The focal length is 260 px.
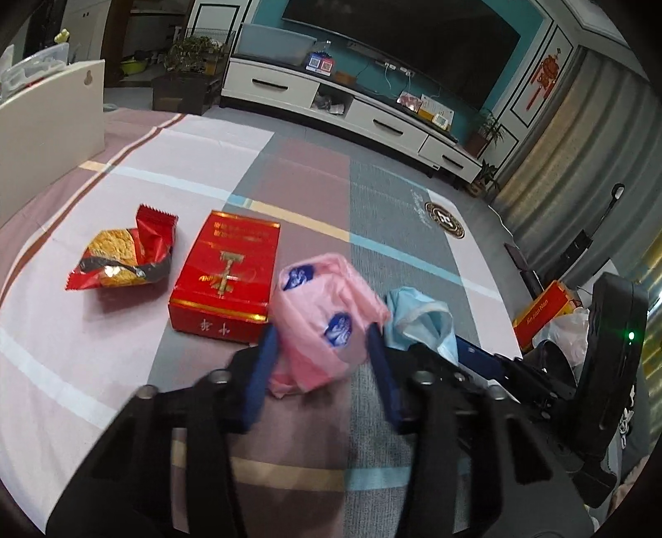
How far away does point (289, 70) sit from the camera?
1.202m

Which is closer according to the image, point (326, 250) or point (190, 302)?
point (190, 302)

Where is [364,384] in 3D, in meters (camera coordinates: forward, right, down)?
(0.157, 0.029, 0.079)

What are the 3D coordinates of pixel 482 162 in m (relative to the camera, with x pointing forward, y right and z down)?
(1.869, 1.497, -0.957)

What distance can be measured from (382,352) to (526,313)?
4.299 feet

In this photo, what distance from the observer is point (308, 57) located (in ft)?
3.971

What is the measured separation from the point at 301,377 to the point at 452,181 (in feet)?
7.487

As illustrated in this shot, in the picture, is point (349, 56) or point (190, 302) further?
point (349, 56)

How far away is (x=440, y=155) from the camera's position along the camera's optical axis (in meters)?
1.652

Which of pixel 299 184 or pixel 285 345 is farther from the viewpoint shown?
pixel 299 184

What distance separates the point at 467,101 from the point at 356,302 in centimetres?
224.5

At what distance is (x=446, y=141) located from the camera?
156.2 centimetres

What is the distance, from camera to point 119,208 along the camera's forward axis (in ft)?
0.548

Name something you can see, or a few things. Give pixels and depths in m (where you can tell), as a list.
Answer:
- red-yellow box [542, 314]
- opened red snack packet [123, 257]: 0.126 m
- mask [421, 318]: 0.165 m
- checked tablecloth [123, 331]: 0.117 m
- crumpled pink wrapper [320, 318]: 0.107 m
- white board [49, 128]

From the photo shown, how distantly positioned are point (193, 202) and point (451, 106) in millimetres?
2191

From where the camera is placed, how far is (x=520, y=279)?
55.60 inches

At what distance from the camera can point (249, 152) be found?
11.24 inches

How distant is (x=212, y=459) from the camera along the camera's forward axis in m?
0.042
